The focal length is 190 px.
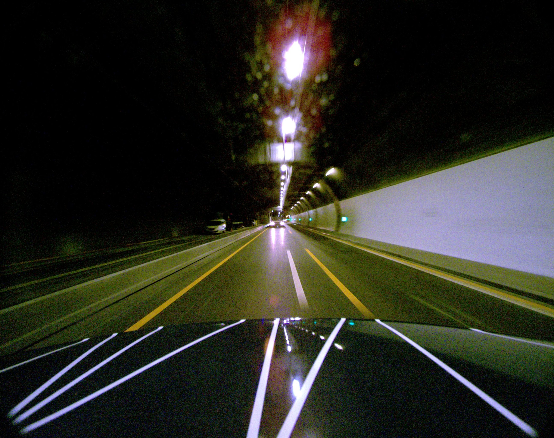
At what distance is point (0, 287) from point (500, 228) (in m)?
14.0

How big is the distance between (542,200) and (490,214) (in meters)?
1.13

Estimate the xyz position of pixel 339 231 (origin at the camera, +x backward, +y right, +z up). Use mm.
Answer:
(-19068, 5994, -975)

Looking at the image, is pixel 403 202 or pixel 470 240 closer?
pixel 470 240

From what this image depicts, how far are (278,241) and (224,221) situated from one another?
526 inches

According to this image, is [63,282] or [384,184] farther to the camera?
[384,184]

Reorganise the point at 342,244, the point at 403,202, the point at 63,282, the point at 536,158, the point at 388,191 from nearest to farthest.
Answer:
the point at 536,158, the point at 63,282, the point at 403,202, the point at 388,191, the point at 342,244

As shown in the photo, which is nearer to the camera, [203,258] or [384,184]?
[203,258]

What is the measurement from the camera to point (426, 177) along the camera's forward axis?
24.9 ft

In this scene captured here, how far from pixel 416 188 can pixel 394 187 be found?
1.52 meters

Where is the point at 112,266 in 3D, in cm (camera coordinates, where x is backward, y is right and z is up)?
(-779, -662, -181)

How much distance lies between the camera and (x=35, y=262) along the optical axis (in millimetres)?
8453

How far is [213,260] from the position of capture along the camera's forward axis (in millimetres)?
8401

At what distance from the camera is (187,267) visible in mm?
6753

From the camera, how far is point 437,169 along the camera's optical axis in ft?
22.8

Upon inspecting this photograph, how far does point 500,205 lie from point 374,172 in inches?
232

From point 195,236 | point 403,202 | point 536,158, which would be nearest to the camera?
point 536,158

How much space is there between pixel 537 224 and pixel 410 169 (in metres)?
4.27

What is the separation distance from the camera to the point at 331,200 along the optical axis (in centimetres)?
2101

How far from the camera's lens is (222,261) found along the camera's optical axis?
315 inches

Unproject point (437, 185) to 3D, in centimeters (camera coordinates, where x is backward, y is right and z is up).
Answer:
(-720, 591, 131)

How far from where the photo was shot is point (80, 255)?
1019cm

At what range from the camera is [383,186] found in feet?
34.6
